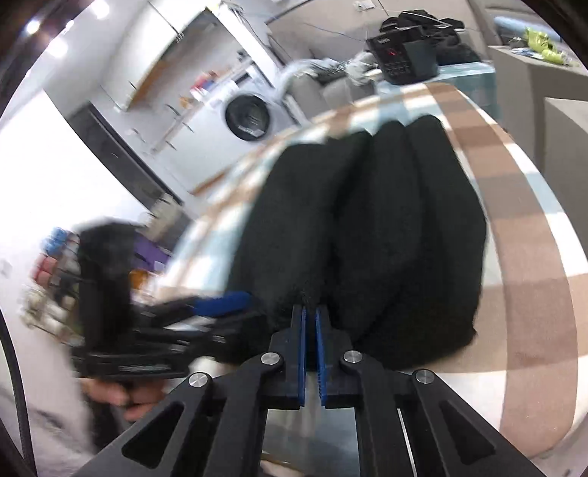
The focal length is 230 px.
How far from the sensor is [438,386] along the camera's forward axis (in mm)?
55

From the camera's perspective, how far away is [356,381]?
67mm

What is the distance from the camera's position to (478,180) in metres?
0.182

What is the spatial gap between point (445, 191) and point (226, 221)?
0.360 m

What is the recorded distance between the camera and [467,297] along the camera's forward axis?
0.391 feet

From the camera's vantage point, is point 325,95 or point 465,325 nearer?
point 465,325

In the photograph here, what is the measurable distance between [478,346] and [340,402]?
0.383 feet

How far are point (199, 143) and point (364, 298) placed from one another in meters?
2.847

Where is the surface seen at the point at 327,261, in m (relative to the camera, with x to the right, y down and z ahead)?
(0.025, 0.018, 0.173)

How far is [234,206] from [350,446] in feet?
1.383

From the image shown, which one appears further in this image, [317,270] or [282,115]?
[282,115]

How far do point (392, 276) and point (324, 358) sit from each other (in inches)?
3.37

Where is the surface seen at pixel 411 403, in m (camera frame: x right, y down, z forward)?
(0.040, 0.057, 0.056)

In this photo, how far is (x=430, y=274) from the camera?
136mm

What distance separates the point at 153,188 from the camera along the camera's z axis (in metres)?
2.767

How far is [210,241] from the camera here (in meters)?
0.402

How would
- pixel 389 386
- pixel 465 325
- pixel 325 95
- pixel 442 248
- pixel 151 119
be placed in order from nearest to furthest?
pixel 389 386
pixel 465 325
pixel 442 248
pixel 325 95
pixel 151 119

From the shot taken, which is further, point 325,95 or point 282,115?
point 282,115

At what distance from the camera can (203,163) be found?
2689 mm

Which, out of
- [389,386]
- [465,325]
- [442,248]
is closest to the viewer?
[389,386]

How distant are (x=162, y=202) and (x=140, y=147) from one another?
5.801 feet

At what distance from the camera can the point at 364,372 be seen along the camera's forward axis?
0.223ft

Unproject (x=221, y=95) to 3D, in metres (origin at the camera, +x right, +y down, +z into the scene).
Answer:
(-0.739, -1.442, 1.886)
